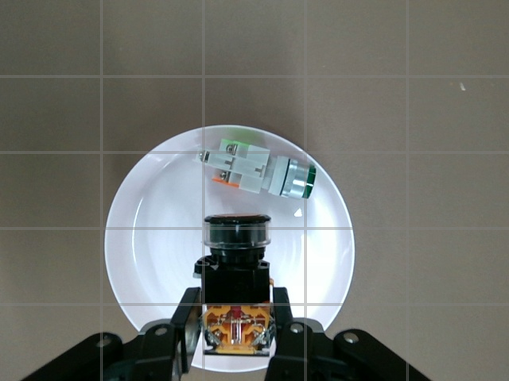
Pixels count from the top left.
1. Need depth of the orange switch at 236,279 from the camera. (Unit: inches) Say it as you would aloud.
Six inches.
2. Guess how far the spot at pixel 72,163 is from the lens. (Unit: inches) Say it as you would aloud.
Ten inches.
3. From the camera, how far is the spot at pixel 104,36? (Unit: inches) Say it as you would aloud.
Nine inches.
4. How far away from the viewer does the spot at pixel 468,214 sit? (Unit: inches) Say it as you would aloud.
Nine inches.
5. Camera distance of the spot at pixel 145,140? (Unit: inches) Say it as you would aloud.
Ten inches.
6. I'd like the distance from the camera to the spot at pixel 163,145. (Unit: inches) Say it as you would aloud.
Nine inches.
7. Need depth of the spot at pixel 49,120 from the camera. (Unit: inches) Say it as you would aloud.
Ten inches.
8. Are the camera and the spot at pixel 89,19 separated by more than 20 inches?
No.
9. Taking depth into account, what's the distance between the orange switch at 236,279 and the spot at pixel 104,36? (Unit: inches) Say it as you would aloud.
Nine inches.
